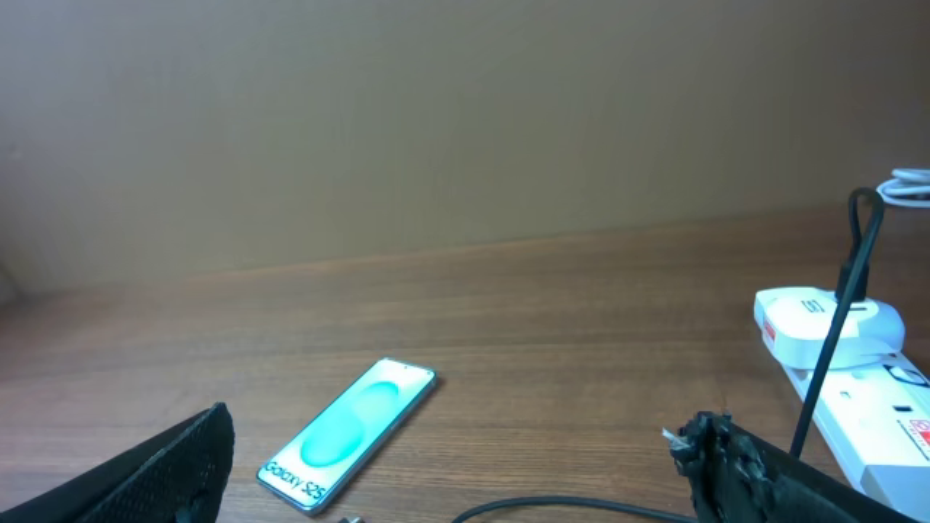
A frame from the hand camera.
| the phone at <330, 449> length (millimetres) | 141 |
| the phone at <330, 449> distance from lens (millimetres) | 343 |
